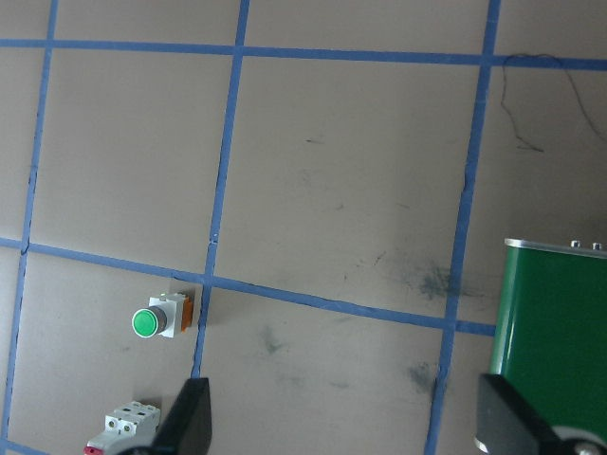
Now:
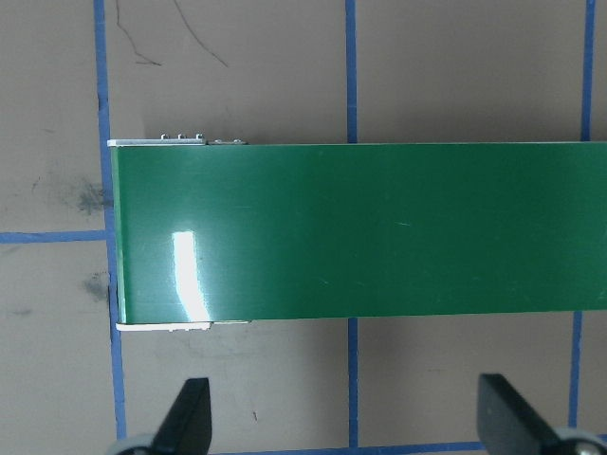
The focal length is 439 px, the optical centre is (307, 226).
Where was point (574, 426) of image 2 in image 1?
out of view
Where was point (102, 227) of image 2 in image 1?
[441, 316]
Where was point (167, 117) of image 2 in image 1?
[539, 208]
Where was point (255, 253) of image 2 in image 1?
out of view
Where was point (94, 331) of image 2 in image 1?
[410, 423]
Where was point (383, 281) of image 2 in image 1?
out of view
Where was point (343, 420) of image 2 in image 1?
out of view
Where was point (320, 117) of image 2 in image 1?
out of view
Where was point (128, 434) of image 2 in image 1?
out of view
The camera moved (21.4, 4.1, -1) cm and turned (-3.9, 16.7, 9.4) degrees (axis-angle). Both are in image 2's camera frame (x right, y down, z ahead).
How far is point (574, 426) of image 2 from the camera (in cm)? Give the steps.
Same point in image 1: out of view, so can't triangulate
Depth by eye ~ 47.7 cm
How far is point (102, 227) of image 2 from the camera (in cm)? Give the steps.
Same point in image 1: (441, 316)
Lens distortion: small
Without the rotation = (441, 316) rotated by (3.9, -16.7, -9.4) degrees = (319, 270)
Parallax in x = 319 - 102 = 217 px
Pixels from centre = 319 - 307 = 12 px
Depth = (focal length * move right - pixels from centre * move ahead) / parallax = (439 * 21.4 - 12 * (-1)) / 217 = (9394.6 - (-12)) / 217 = 9406.6 / 217 = 43.3 cm
